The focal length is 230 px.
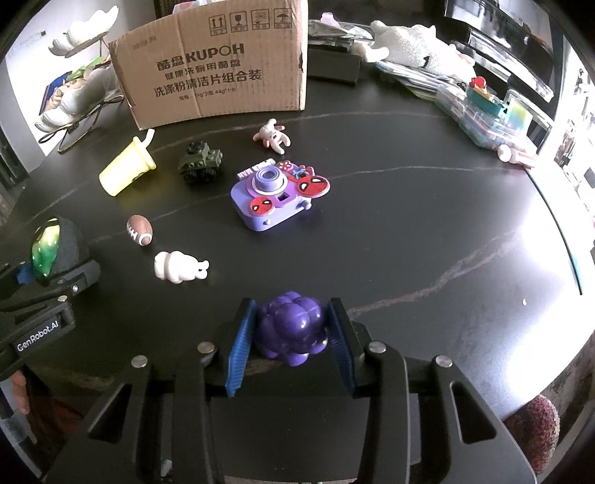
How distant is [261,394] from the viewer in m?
0.105

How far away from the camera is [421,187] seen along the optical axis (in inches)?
7.09

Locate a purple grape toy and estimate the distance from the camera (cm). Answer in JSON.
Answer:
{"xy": [290, 328], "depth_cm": 9.6}

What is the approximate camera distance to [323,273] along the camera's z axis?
141 millimetres

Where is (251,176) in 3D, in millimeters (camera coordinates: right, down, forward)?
(-29, -48, 159)

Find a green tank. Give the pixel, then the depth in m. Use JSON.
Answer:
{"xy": [199, 162], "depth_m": 0.167}

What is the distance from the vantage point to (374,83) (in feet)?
1.038

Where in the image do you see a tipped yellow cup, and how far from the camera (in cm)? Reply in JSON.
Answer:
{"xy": [126, 168], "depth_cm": 16.8}

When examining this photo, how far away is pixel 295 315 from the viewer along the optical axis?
98mm

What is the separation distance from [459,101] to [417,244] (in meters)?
0.308

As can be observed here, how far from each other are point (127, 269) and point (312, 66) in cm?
39.7

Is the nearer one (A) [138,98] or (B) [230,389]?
(B) [230,389]

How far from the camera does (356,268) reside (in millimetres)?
142

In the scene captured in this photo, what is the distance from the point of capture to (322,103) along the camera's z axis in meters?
0.260

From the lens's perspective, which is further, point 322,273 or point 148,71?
point 148,71

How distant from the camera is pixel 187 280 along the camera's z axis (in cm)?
13.9

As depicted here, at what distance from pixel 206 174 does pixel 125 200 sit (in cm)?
9.5

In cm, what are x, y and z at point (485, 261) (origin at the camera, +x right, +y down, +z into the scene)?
(16.3, 1.6, 14.0)

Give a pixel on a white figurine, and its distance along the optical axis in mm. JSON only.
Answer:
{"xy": [179, 266], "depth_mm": 127}

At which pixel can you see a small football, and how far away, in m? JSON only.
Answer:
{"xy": [140, 229], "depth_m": 0.142}

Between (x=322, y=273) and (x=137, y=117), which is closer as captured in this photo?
(x=322, y=273)

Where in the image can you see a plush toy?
(416,41)
